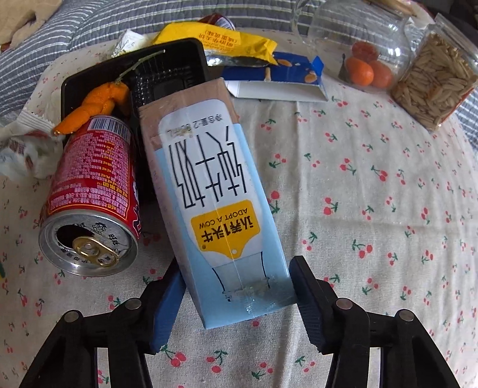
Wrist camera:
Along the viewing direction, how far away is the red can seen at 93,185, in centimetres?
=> That's 7cm.
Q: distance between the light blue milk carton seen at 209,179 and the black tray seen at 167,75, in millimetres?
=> It comes to 116mm.
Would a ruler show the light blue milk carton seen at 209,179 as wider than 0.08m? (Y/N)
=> N
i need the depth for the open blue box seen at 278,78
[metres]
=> It's about 0.17m away.
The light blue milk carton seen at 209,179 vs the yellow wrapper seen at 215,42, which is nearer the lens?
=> That's the light blue milk carton.
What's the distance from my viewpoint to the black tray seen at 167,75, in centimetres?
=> Roughly 15cm.
